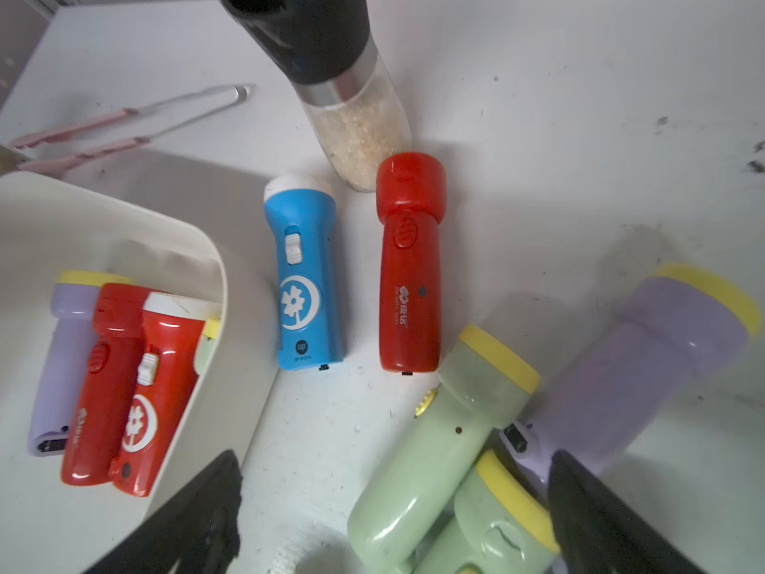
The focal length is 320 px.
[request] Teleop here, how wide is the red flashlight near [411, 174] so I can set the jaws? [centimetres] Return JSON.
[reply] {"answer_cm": 3.3}
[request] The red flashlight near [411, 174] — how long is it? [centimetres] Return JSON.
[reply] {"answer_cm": 11.8}
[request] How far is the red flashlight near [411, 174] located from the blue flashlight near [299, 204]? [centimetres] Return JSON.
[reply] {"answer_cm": 7.3}
